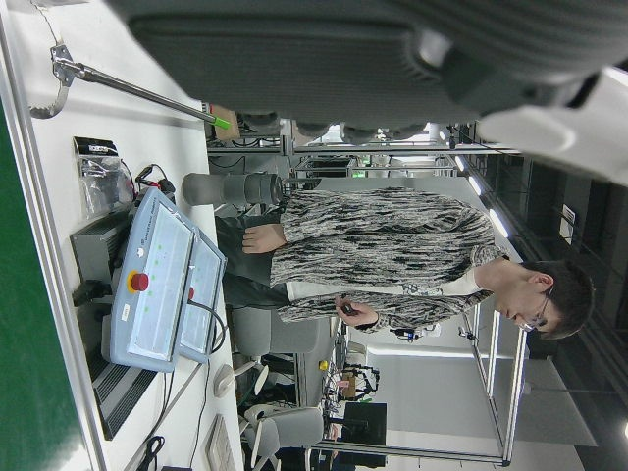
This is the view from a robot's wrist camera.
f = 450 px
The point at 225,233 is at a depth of 140.9cm.
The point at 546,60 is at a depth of 7.2cm.
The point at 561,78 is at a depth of 7.7cm.
